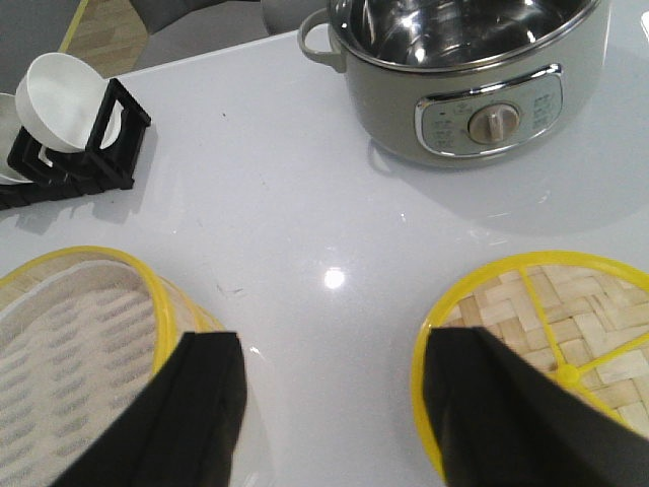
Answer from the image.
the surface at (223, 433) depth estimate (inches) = 3.5
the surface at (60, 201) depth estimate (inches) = 26.1
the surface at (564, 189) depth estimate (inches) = 18.3
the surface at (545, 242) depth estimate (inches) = 17.4
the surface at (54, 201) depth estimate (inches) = 26.2
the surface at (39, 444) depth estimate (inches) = 15.0
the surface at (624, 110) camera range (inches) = 19.2
